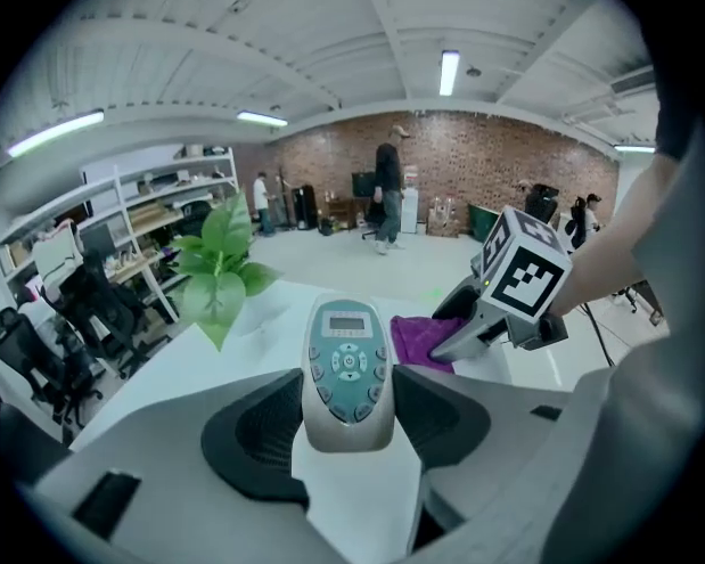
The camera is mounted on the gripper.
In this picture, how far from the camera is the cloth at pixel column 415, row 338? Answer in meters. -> 0.24
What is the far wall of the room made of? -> Exposed brick
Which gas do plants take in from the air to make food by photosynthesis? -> Carbon dioxide
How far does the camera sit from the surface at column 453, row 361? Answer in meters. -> 0.20
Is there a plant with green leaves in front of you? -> Yes, there is a plant with broad green leaves on the left.
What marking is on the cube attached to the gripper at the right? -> It has black and white square patterns like a printed marker code.
